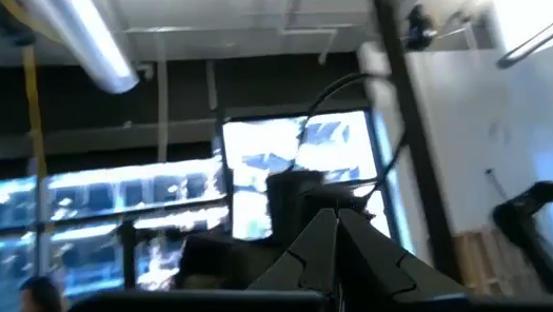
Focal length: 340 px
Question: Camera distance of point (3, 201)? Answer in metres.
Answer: 3.06 m

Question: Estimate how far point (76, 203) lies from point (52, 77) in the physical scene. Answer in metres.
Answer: 1.17 m

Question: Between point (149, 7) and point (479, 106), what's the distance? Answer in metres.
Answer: 2.98 m

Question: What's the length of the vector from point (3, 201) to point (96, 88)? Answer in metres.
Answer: 1.24 m

